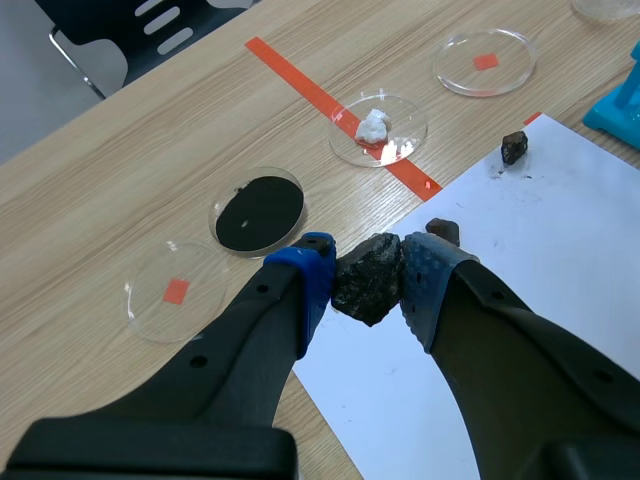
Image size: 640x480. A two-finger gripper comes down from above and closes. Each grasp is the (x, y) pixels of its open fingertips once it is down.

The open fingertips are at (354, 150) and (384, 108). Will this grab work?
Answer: Yes

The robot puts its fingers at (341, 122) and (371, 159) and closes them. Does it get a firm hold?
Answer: No

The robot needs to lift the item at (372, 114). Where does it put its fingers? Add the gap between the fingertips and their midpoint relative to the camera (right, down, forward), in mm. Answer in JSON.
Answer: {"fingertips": [[353, 124], [399, 137]], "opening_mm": 47, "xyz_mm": [48, -106, 359]}

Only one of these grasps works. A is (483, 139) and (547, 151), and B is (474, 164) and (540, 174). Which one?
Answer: A

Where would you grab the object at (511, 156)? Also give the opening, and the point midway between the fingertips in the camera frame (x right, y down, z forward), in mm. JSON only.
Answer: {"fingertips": [[486, 148], [538, 158]], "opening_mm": 40, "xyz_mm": [153, -76, 316]}

